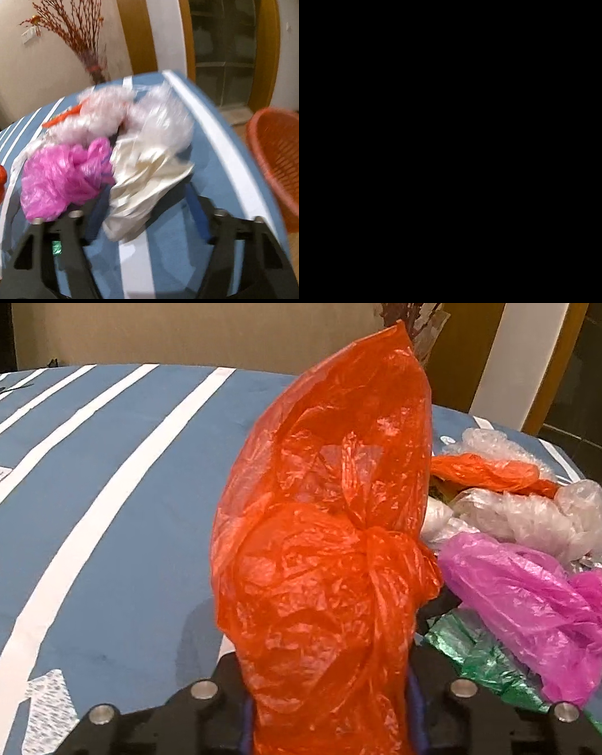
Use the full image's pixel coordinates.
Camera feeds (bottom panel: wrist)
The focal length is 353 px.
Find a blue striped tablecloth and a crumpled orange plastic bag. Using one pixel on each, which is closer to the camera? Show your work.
Blue striped tablecloth: pixel (107, 519), depth: about 21.7 cm
Crumpled orange plastic bag: pixel (331, 565), depth: about 8.9 cm
Comparison: 8.9 < 21.7
Closer: crumpled orange plastic bag
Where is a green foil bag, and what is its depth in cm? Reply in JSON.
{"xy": [486, 662], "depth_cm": 16.4}
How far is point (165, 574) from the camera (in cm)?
19.5
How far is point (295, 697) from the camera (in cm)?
7.8
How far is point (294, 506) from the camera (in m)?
0.099
